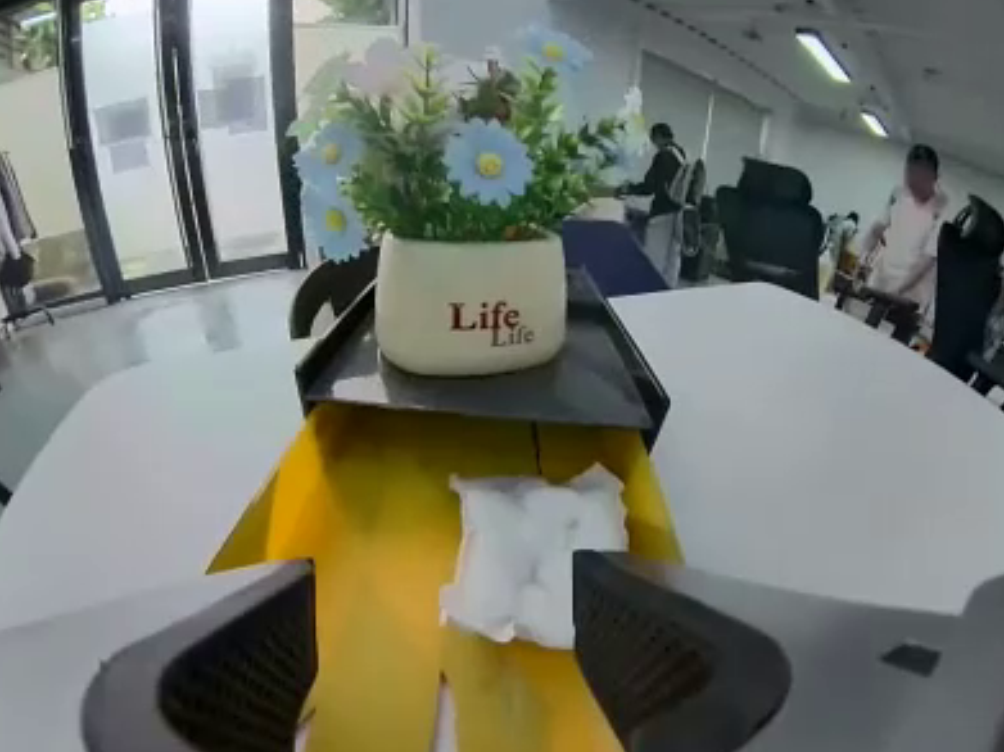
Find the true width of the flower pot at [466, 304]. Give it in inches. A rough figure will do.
3 inches
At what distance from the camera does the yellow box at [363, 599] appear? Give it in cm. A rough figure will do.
17 centimetres
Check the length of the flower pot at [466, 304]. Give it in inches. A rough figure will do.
4 inches
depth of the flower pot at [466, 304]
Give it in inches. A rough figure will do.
8 inches
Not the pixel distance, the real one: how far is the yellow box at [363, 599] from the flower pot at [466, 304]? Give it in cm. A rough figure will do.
16 centimetres
